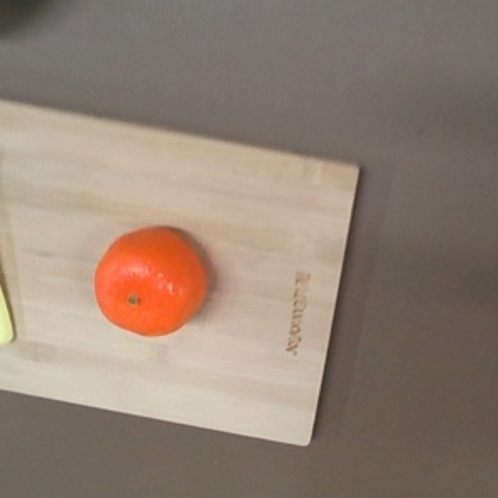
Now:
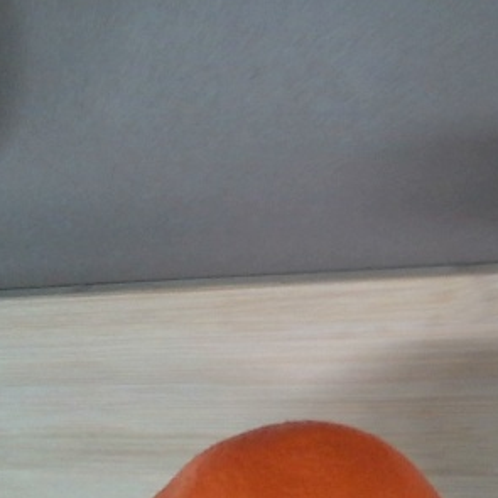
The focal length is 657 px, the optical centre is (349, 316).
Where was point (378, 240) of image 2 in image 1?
[260, 129]
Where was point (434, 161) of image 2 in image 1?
[294, 97]
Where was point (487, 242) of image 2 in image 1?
[311, 142]
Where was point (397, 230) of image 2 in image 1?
[270, 126]
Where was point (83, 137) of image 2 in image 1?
[114, 33]
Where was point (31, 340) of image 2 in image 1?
[60, 136]
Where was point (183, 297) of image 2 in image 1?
[155, 134]
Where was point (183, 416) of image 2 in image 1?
[140, 196]
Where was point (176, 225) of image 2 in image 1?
[156, 94]
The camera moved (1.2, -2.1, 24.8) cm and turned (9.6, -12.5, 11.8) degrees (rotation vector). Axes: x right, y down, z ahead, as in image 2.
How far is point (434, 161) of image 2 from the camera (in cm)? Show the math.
In image 1: (294, 97)
Lens distortion: small
With the camera's turn undone = (294, 97) rotated by (-9.6, 12.5, -11.8) degrees = (406, 214)
Parallax in y = 214 − 161 = 53 px
Pixels from centre = 214 − 316 = -102 px
Depth = (focal length × move down − pixels from centre × move ahead) / parallax = (657 × (-2.1) − (-102) × 24.8) / 53 = (-1379.7 − (-2529.6)) / 53 = 1149.9 / 53 = 21.7 cm
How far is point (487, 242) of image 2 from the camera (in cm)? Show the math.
In image 1: (311, 142)
Lens distortion: small
With the camera's turn undone = (311, 142) rotated by (-9.6, 12.5, -11.8) degrees = (431, 251)
Parallax in x = 431 − 487 = -56 px
Pixels from centre = 431 − 349 = 82 px
Depth = (focal length × move right − pixels from centre × move ahead) / parallax = (657 × 1.2 − 82 × 24.8) / (-56) = (788.4 − 2033.6) / (-56) = -1245.2 / (-56) = 22.2 cm
